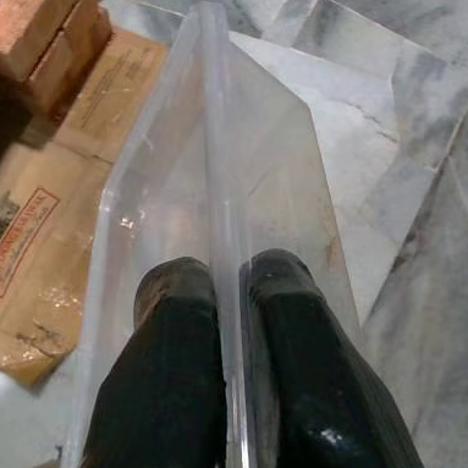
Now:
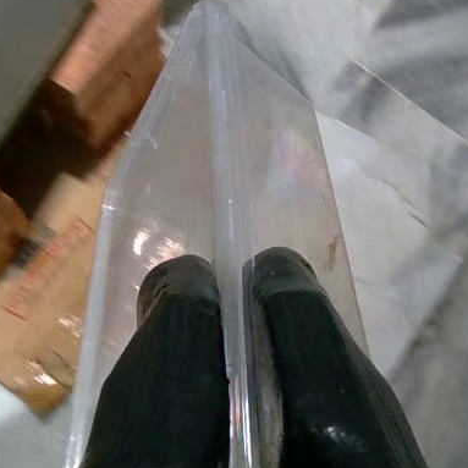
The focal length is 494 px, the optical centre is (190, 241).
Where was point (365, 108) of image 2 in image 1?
[319, 31]
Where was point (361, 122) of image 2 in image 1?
[316, 47]
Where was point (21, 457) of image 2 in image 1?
[19, 433]
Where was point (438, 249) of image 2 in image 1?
[410, 163]
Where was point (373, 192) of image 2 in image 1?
[337, 116]
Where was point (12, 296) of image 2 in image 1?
out of view
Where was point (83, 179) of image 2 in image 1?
[39, 147]
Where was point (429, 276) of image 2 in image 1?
[405, 192]
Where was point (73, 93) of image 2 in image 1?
[9, 56]
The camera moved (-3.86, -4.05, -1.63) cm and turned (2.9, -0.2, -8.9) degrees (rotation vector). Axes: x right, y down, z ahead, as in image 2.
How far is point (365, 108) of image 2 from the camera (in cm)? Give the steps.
Same point in image 1: (319, 31)
Lens distortion: small
Without the rotation = (319, 31) rotated by (-2.9, 0.2, 8.9) degrees = (347, 82)
Shift in y = 82 - 108 = -26 px
Pixels from centre = 82 - 241 = -159 px
Depth = (focal length · move down - pixels from centre · move ahead) / shift = (494 · (-4.05) - (-159) · (-1.63)) / (-26) = (-2000.7 - 259.17) / (-26) = -2259.87 / (-26) = 86.9 cm
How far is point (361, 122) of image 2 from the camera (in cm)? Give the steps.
Same point in image 1: (316, 47)
Lens distortion: small
Without the rotation = (316, 47) rotated by (-2.9, 0.2, 8.9) degrees = (342, 96)
Shift in y = 96 - 122 = -26 px
Pixels from centre = 96 - 241 = -145 px
Depth = (focal length · move down - pixels from centre · move ahead) / shift = (494 · (-4.05) - (-145) · (-1.63)) / (-26) = (-2000.7 - 236.35) / (-26) = -2237.05 / (-26) = 86.0 cm
